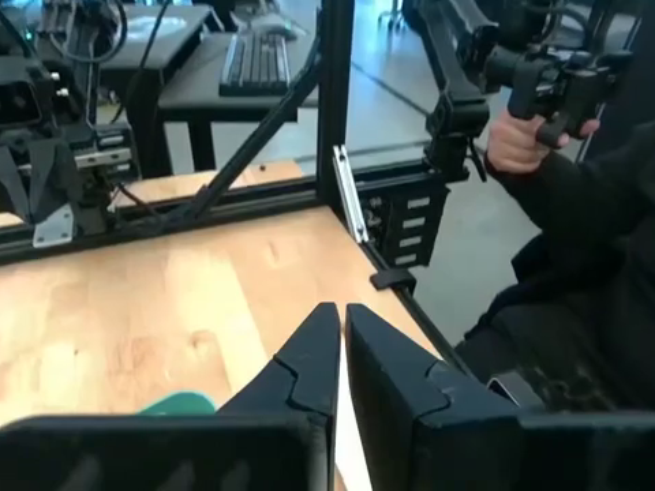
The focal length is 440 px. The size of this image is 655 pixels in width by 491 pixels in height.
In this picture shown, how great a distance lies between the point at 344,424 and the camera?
0.42 meters

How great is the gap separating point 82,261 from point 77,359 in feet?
0.59

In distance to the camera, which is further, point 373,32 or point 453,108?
point 373,32

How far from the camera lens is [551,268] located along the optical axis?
34.39 inches

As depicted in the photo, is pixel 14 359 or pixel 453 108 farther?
pixel 453 108

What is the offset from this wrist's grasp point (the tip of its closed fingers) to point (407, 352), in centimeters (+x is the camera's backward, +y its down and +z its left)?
(3.0, -0.1, -1.0)

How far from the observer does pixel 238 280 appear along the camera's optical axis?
0.59 m

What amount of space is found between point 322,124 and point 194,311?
1.097 ft

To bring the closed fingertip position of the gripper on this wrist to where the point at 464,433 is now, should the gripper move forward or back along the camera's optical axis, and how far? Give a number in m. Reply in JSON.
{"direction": "back", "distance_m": 0.062}

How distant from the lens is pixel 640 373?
609 mm

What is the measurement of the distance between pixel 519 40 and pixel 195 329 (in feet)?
1.85

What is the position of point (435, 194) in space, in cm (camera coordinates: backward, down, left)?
(-82.6, -9.4, -19.8)

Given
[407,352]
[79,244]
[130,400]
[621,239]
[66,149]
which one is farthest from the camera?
[621,239]

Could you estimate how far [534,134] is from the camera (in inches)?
23.64

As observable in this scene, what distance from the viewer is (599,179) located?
27.78 inches

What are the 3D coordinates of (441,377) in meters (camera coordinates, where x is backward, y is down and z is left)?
(-0.070, 0.021, -0.018)

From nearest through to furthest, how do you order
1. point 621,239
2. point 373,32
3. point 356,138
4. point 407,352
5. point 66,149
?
point 407,352 → point 66,149 → point 621,239 → point 356,138 → point 373,32

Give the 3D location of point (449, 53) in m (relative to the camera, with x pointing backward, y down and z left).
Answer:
(-0.745, -0.319, -0.201)

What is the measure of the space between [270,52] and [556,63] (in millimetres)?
791

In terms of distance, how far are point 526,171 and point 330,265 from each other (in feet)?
1.03

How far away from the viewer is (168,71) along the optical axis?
3.216 ft

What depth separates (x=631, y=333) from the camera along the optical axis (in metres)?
0.64

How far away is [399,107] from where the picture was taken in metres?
3.54

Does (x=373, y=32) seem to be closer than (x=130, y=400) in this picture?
No

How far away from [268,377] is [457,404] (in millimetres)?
28

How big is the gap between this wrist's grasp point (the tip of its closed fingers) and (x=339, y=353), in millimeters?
29

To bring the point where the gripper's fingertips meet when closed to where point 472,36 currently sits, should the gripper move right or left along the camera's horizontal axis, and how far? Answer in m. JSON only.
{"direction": "right", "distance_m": 0.206}
